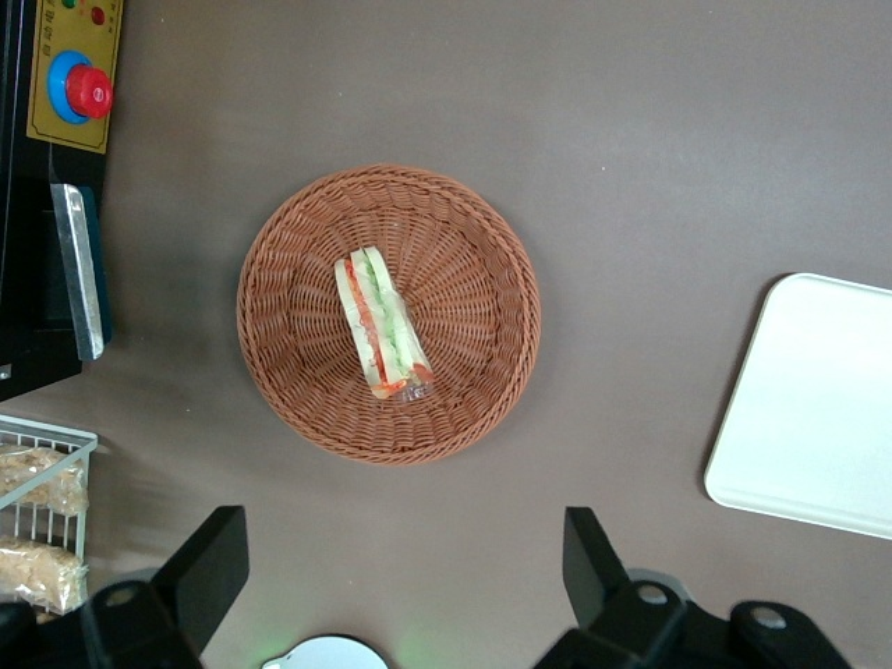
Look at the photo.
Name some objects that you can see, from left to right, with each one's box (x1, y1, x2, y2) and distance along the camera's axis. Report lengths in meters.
white wire rack: [0, 415, 98, 559], 0.596 m
bagged bread: [0, 537, 86, 615], 0.601 m
bagged bread: [0, 445, 88, 516], 0.585 m
black toaster oven: [0, 0, 123, 400], 0.437 m
brown wicker basket: [238, 164, 541, 466], 0.547 m
wrapped sandwich: [334, 247, 433, 400], 0.478 m
white tray: [705, 273, 892, 538], 0.584 m

